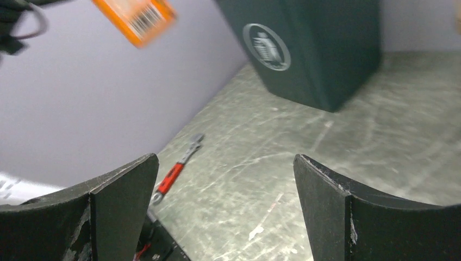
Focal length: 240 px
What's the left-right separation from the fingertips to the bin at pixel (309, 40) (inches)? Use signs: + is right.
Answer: +5.6
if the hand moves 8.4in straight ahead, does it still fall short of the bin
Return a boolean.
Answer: true
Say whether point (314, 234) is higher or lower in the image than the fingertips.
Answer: lower
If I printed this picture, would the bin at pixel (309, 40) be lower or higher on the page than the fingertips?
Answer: higher
